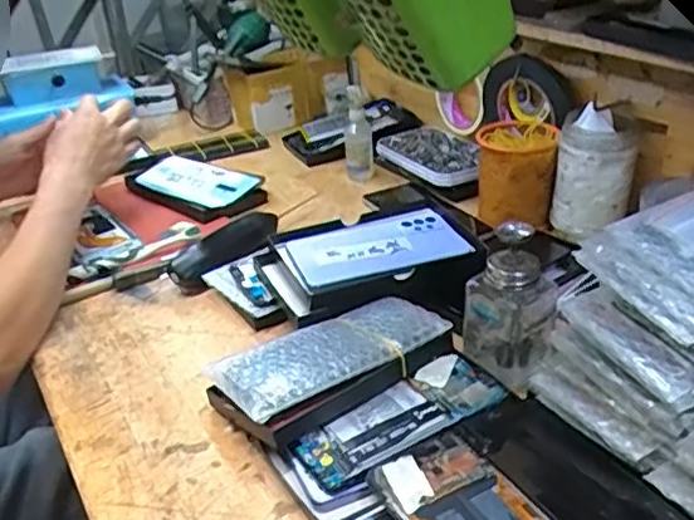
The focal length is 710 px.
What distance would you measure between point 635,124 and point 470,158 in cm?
21.6

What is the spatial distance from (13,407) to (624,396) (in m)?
0.613

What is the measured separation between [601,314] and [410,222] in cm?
24.4

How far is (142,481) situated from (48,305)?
0.207 metres

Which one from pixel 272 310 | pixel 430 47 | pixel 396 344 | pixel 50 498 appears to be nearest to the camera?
pixel 430 47

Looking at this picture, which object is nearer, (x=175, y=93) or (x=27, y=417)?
(x=27, y=417)

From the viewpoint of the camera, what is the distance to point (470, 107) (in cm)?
83.4

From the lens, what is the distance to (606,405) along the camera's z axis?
447mm

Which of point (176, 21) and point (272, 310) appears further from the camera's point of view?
point (176, 21)

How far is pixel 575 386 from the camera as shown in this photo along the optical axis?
0.467 m

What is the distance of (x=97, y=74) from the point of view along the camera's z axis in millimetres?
886

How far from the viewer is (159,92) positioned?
1.009 metres

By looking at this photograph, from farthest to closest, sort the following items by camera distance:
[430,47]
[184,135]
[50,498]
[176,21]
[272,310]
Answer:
[176,21]
[184,135]
[50,498]
[272,310]
[430,47]

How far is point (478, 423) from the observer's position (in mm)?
554

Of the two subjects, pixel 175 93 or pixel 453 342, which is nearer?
pixel 453 342

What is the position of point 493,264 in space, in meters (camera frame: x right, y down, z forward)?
(0.104, 0.003, 0.502)

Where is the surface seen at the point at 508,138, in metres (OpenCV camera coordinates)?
(0.161, -0.121, 0.706)

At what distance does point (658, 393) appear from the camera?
396mm

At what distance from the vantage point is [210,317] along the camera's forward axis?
24.96 inches

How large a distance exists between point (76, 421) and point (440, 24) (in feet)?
1.263

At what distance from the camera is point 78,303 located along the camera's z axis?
648mm

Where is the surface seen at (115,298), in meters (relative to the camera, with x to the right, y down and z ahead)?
(-0.217, 0.036, 0.663)
